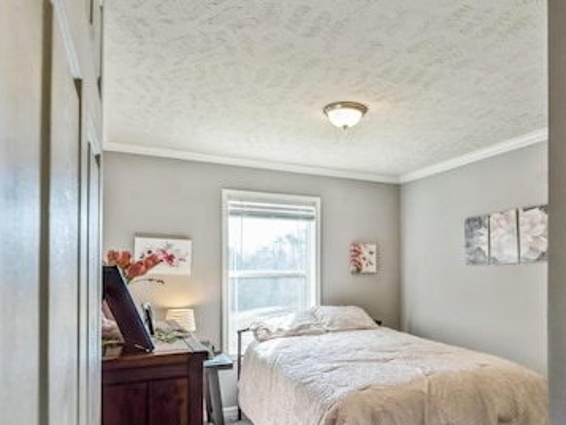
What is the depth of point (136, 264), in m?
1.646
